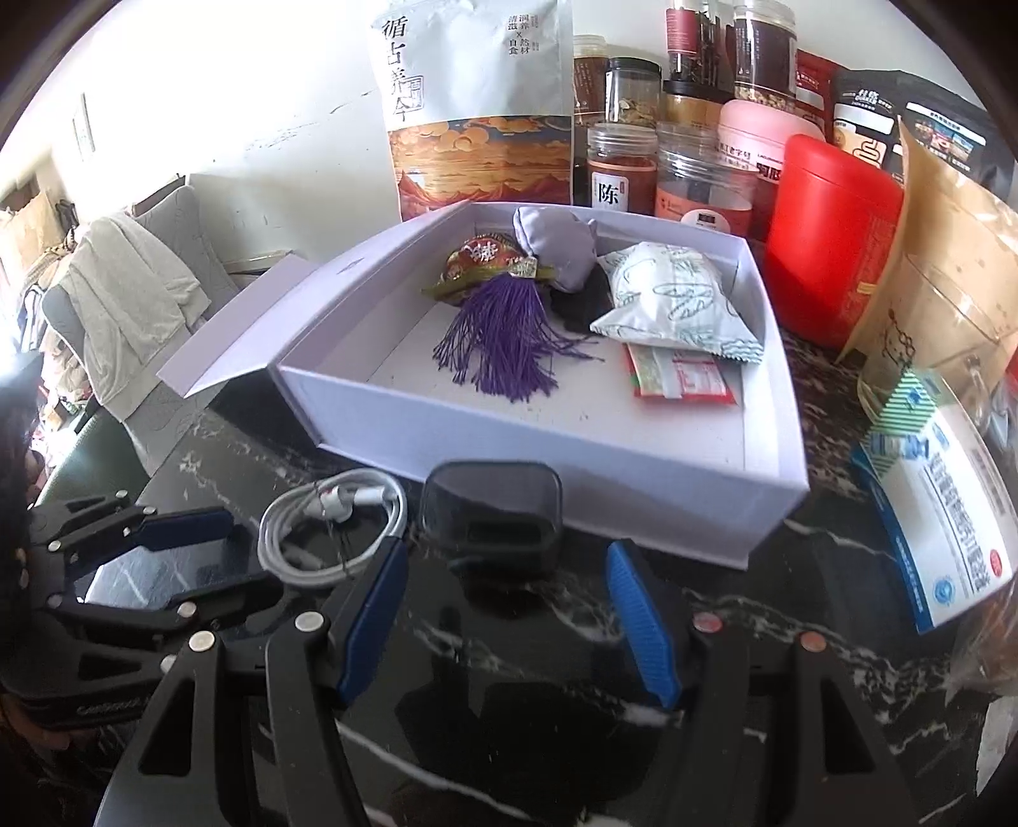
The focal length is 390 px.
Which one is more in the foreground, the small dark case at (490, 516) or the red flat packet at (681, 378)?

small dark case

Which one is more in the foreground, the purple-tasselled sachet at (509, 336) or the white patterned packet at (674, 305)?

white patterned packet

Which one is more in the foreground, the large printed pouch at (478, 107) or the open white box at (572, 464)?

open white box

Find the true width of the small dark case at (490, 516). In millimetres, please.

46

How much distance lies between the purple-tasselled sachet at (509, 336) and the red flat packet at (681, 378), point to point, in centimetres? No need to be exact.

10

